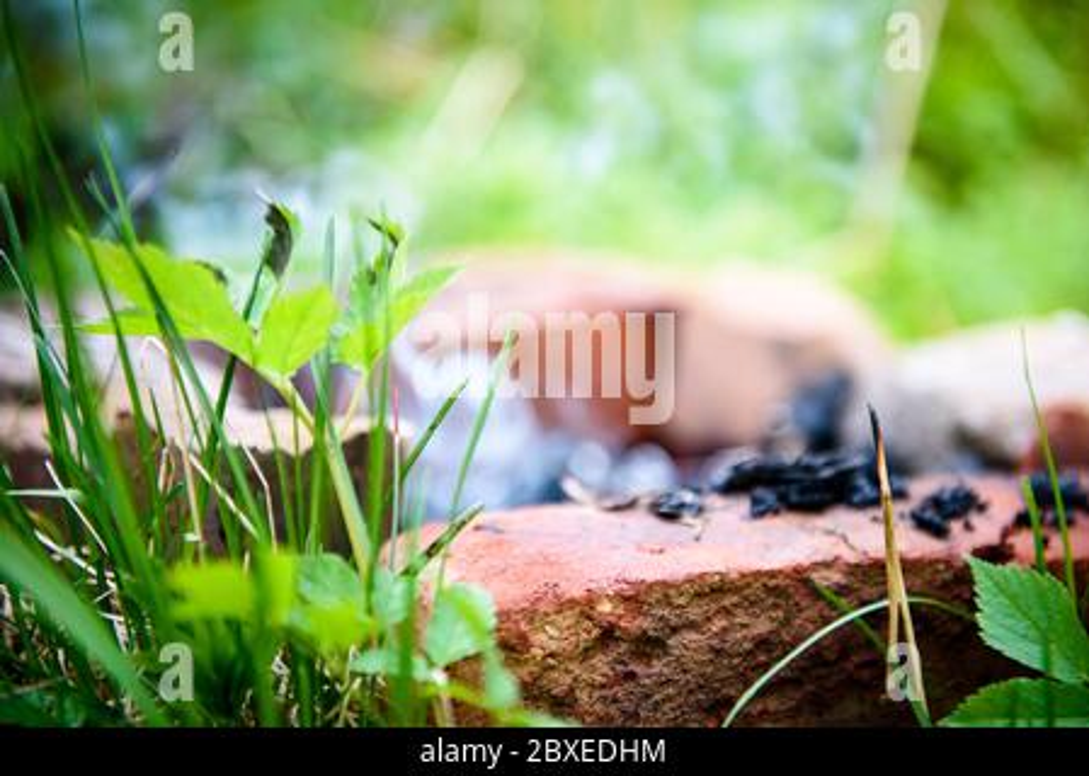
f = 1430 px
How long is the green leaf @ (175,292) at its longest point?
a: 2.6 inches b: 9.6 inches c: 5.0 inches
a

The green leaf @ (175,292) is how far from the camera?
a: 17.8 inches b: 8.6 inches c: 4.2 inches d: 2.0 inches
a

